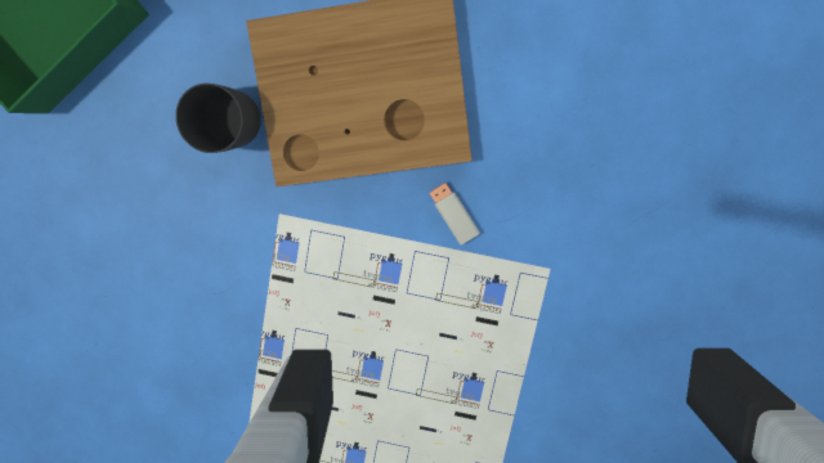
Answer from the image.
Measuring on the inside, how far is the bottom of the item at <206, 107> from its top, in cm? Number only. 3.9
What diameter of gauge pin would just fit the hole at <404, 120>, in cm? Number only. 2.9
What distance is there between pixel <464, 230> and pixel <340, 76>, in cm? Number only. 14.1
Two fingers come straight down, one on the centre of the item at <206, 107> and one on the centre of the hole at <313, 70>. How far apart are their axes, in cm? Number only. 7.4
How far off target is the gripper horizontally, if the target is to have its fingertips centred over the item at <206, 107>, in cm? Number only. 18.6
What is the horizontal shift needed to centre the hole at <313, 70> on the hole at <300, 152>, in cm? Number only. 5.8
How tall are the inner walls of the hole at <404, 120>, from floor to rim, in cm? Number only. 1.0
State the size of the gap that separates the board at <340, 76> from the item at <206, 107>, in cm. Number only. 0.6
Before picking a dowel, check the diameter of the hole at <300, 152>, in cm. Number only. 2.7
